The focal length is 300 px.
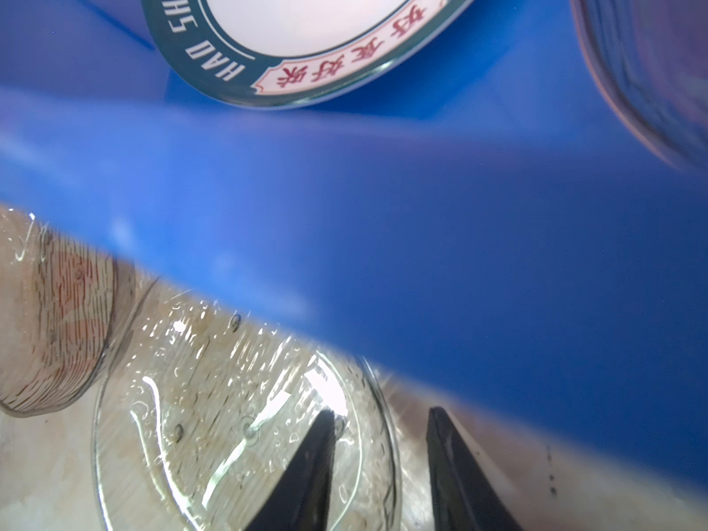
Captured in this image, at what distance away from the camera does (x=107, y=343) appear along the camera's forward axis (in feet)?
0.626

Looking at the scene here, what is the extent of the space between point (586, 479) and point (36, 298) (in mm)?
322

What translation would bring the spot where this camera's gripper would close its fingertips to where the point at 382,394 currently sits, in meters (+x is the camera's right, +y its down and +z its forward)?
(0.004, 0.000, 0.021)

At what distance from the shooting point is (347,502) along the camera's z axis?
121 mm

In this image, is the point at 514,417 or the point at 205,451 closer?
the point at 514,417

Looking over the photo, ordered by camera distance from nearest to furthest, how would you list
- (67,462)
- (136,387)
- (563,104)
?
(563,104), (136,387), (67,462)

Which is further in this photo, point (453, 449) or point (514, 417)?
point (514, 417)

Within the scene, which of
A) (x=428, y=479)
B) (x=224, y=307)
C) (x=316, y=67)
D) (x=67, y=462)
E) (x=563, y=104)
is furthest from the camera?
(x=67, y=462)

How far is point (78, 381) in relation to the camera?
201 millimetres

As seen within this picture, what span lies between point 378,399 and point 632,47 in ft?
0.436

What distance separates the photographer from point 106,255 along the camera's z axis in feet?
0.645

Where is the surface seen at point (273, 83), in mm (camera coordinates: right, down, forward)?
(-30, -65, 114)

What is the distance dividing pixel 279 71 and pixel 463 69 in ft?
0.230

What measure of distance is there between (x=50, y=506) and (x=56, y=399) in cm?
5.9

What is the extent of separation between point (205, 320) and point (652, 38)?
198mm

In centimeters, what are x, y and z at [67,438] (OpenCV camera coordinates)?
(-17.3, 9.9, 20.3)

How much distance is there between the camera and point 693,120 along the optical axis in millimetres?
70

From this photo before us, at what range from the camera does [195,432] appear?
158mm

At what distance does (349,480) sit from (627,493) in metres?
0.092

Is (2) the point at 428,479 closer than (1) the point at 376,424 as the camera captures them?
Yes

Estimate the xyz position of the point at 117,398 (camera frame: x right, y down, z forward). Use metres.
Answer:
(-0.133, 0.070, 0.185)

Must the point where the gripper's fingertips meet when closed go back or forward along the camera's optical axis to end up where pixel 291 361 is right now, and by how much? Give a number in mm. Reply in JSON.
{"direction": "forward", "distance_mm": 40}

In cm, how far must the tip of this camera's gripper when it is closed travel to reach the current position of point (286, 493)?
3.7

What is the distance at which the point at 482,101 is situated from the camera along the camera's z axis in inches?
3.88

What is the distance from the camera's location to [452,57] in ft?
0.338

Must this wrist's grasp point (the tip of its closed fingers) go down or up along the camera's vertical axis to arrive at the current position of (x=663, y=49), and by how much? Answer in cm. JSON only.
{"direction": "up", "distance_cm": 10.2}

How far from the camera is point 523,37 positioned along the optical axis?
9.3 cm
